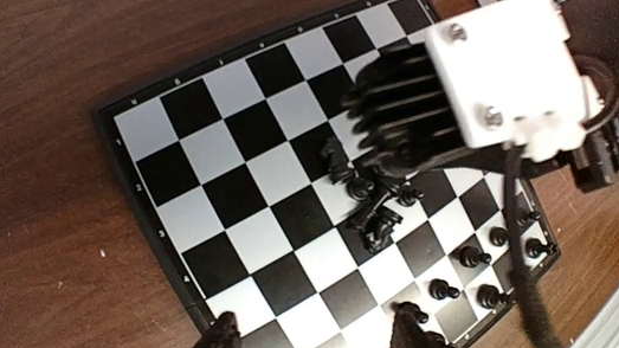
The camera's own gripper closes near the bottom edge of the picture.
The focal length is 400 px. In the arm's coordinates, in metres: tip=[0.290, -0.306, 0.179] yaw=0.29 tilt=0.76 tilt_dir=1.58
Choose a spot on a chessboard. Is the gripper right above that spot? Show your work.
Chessboard: pixel (213, 146)
Spot straight below the gripper: (253, 279)
Offset right in the picture ≈ -0.030 m
Offset up in the picture ≈ 0.082 m
Picture right, in the arm's axes = (cos(yaw), sin(yaw)) = (cos(0.29), sin(0.29)) = (0.958, 0.286)
Picture up, in the arm's axes = (-sin(yaw), cos(yaw)) = (-0.286, 0.958)
Move = offset right * picture right + offset up * picture up = -0.030 * (0.958, 0.286) + 0.082 * (-0.286, 0.958) = (-0.052, 0.070) m
Goal = tip + move = (0.290, -0.306) + (-0.052, 0.070) = (0.238, -0.236) m
Length of the move = sqrt((-0.052)^2 + 0.070^2) = 0.087 m
Lined up (within 0.02 m)? 0.087 >= 0.02, so no
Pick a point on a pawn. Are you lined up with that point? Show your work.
Pawn: pixel (439, 290)
Spot straight below the gripper: (253, 279)
Offset right in the picture ≈ 0.129 m
Offset up in the picture ≈ -0.012 m
Picture right, in the arm's axes = (cos(yaw), sin(yaw)) = (cos(0.29), sin(0.29)) = (0.958, 0.286)
Picture up, in the arm's axes = (-sin(yaw), cos(yaw)) = (-0.286, 0.958)
Move = offset right * picture right + offset up * picture up = 0.129 * (0.958, 0.286) + (-0.012) * (-0.286, 0.958) = (0.127, 0.025) m
Goal = tip + move = (0.290, -0.306) + (0.127, 0.025) = (0.417, -0.281) m
Length of the move = sqrt(0.127^2 + 0.025^2) = 0.129 m
Lined up (within 0.02 m)? 0.129 >= 0.02, so no
